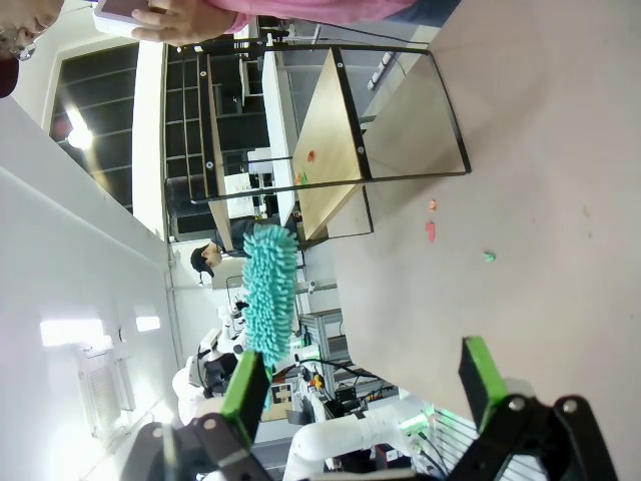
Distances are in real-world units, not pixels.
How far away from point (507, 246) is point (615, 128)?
20.7cm

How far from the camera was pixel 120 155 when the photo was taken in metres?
4.678

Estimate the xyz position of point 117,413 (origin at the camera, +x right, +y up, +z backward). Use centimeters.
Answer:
(-179.5, -147.4, -277.0)

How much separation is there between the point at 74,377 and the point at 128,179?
10.773ft

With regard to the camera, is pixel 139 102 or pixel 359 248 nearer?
pixel 359 248

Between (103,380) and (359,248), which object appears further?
(103,380)

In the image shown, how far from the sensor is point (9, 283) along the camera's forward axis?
1.686 m

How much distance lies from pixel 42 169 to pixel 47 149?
196mm

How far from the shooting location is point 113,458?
2.429 m

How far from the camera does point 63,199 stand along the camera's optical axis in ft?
8.187

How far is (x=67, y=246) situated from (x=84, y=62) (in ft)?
13.026

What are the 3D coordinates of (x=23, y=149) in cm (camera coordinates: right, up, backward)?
(-205.1, 71.7, -191.3)

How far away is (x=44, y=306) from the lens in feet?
6.763

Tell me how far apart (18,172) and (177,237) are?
10.936ft

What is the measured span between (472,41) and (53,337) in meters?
2.824

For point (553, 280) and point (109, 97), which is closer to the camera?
point (553, 280)

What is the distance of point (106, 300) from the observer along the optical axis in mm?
3076

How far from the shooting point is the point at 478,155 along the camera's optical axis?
43.3 cm

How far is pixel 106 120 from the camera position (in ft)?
15.125

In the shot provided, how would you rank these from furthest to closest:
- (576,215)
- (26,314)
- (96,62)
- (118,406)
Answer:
(96,62) → (118,406) → (26,314) → (576,215)

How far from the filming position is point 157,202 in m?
4.889

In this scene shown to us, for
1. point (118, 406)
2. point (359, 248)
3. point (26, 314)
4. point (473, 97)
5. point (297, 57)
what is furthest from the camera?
point (118, 406)

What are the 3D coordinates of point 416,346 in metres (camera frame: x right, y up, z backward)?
(0.199, -0.186, -0.683)
